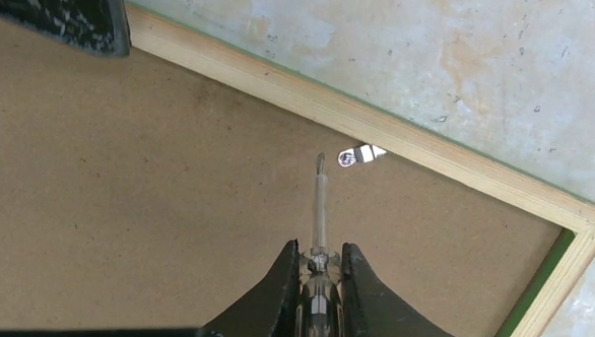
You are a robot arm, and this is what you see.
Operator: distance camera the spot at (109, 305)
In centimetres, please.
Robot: 23.4 cm
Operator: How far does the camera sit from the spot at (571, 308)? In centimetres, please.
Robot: 23.2 cm
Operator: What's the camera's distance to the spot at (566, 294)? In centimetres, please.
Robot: 21.3 cm
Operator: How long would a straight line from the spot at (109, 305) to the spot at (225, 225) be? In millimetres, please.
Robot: 80 mm
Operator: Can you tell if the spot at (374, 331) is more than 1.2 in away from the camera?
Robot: Yes
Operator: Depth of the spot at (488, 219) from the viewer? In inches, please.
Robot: 8.4 in
